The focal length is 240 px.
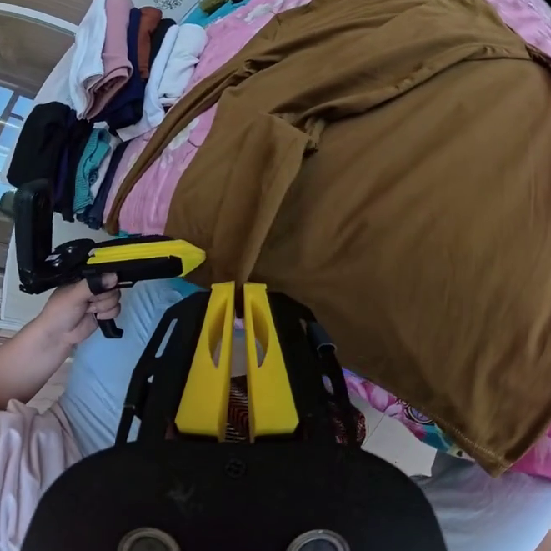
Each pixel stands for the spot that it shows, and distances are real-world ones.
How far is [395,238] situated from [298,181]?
0.290 feet

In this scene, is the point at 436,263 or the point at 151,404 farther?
the point at 436,263

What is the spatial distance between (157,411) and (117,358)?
0.284 meters

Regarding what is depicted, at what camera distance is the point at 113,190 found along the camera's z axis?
0.513 meters

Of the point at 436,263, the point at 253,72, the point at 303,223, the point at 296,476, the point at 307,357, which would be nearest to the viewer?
the point at 296,476

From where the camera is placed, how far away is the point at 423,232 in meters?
0.130

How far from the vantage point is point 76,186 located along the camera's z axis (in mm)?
477

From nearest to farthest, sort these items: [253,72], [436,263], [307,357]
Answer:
[307,357]
[436,263]
[253,72]

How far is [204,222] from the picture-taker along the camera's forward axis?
23.5 centimetres

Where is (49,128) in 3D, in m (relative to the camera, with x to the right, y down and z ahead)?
(-0.555, -0.397, 0.346)

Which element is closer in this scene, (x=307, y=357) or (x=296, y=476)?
(x=296, y=476)

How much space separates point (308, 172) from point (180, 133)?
0.298m

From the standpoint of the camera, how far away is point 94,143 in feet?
1.536

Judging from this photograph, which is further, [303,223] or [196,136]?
[196,136]

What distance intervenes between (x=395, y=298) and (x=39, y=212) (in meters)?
0.270

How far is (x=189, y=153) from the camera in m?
0.310

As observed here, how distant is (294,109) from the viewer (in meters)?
0.207

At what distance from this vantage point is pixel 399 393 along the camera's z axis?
6.33 inches

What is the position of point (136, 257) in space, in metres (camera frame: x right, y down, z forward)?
(-0.111, -0.016, 0.167)

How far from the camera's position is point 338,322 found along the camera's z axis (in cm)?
17.1

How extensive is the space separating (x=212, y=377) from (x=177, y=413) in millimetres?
16

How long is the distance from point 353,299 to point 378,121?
0.442 ft

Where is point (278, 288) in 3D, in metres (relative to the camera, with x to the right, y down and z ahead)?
(0.003, 0.010, 0.193)
